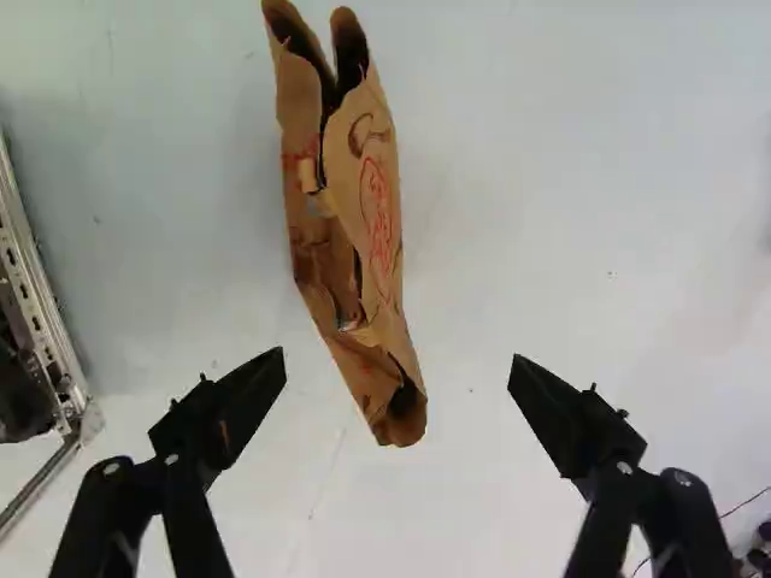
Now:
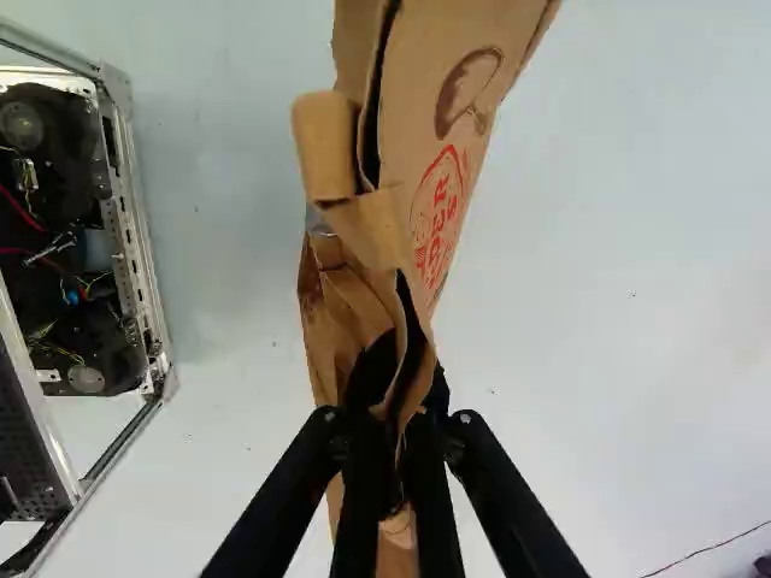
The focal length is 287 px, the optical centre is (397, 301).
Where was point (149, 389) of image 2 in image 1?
[66, 429]
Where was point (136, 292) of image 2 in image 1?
[30, 320]
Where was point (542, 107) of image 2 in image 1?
[489, 69]
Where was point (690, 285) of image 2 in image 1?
[671, 257]
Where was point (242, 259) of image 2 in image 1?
[160, 271]
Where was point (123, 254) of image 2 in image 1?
[6, 278]
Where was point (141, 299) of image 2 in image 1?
[38, 328]
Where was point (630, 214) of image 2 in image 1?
[600, 184]
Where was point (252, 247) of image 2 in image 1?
[169, 256]
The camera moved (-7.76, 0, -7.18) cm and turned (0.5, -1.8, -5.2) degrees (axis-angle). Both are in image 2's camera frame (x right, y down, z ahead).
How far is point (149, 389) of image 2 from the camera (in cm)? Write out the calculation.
In image 1: (66, 429)
Lens distortion: too large to triangulate
Estimated depth ≈ 53.4 cm
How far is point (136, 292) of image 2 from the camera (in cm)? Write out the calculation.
In image 1: (30, 320)
Lens distortion: too large to triangulate
Estimated depth ≈ 48.4 cm
